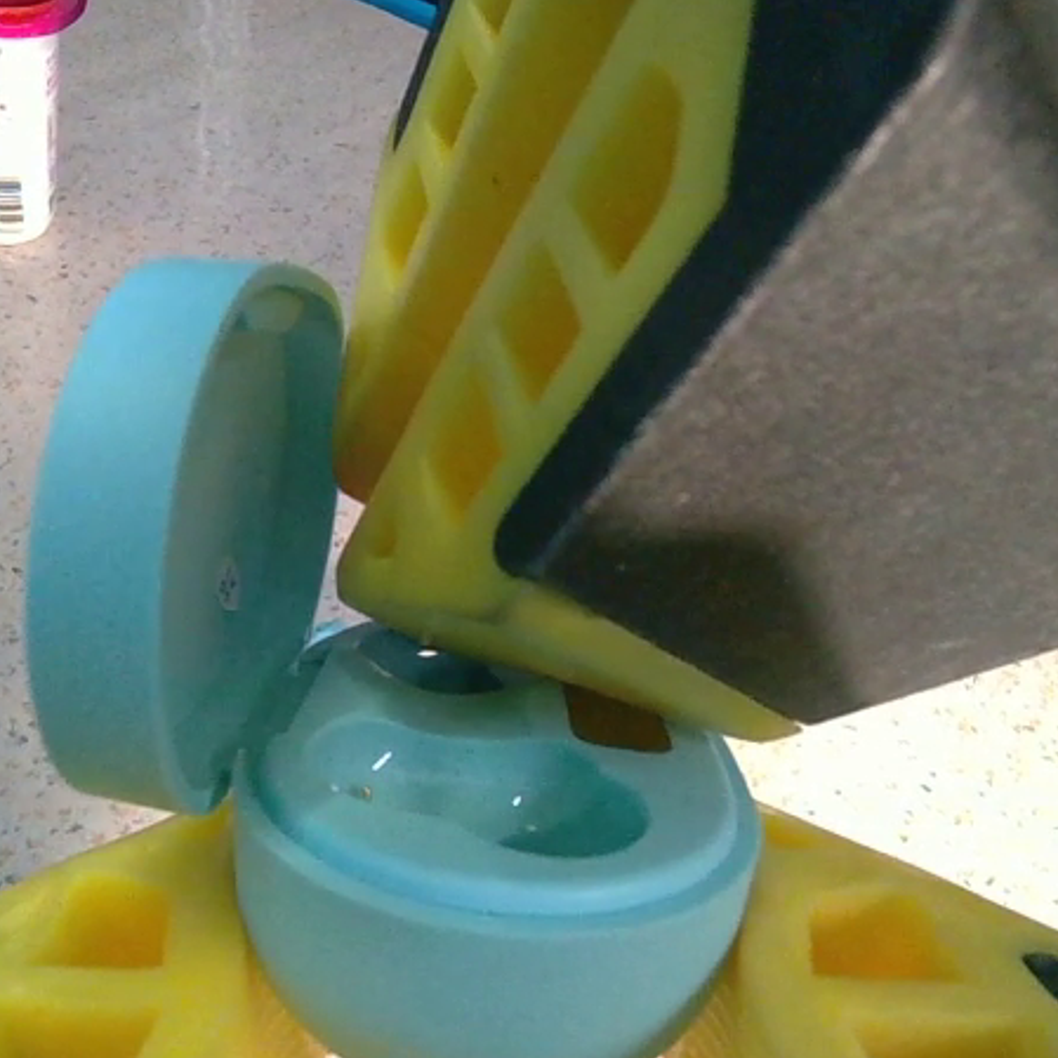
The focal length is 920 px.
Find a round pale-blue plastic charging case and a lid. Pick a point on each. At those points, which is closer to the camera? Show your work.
Round pale-blue plastic charging case: at (486, 889), depth ≈ 5.3 cm
Lid: at (239, 397), depth ≈ 7.8 cm
Comparison: 5.3 < 7.8
Closer: round pale-blue plastic charging case
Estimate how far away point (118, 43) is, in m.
0.530
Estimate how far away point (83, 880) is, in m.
0.067
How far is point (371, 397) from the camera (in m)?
0.088
